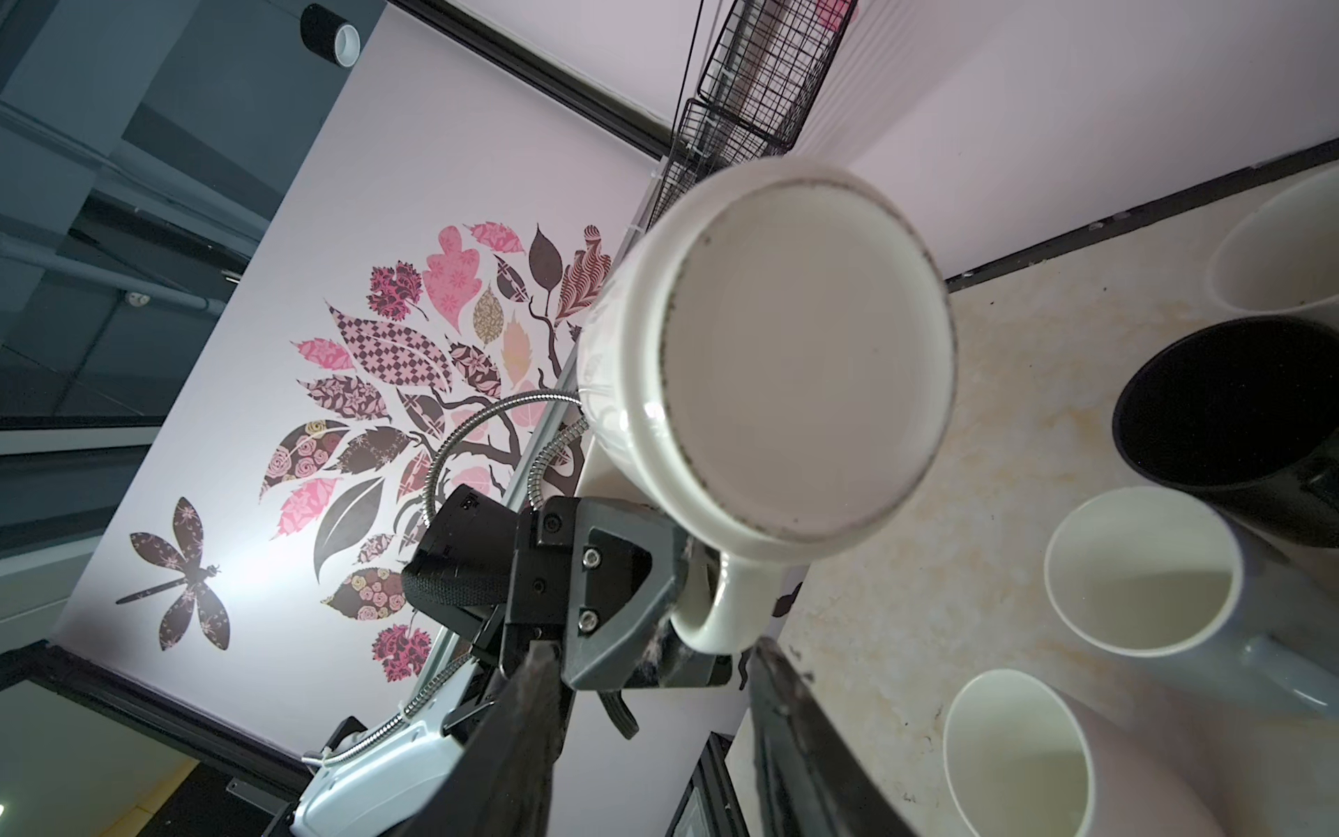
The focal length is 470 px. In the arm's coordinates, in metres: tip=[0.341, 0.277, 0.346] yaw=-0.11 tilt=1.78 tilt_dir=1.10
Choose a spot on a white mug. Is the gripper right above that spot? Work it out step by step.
White mug: pixel (1020, 727)
Where the gripper would land: below the picture
Gap right in the picture ≈ -0.009 m
Gap up in the picture ≈ 0.174 m
Picture right, in the arm's axes = (cos(yaw), sin(yaw)) = (cos(-0.11), sin(-0.11)) = (0.994, -0.110)
Picture up, in the arm's axes = (-sin(yaw), cos(yaw)) = (0.110, 0.994)
Move = gap right · picture right + gap up · picture up = -0.009 · (0.994, -0.110) + 0.174 · (0.110, 0.994) = (0.010, 0.174) m
Target = tip + move = (0.341, 0.277) + (0.010, 0.174) = (0.351, 0.451) m
Length of the move = √(0.010² + 0.174²) = 0.174 m
Lined up (within 0.02 m)? 0.174 ≥ 0.02, so no
